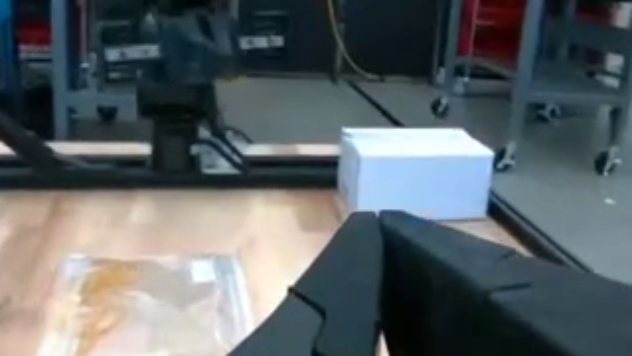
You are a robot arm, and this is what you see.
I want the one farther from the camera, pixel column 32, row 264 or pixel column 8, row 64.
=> pixel column 8, row 64
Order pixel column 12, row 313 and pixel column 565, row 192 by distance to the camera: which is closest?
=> pixel column 12, row 313
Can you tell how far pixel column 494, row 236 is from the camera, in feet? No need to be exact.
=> 2
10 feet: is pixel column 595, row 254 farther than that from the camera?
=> No.
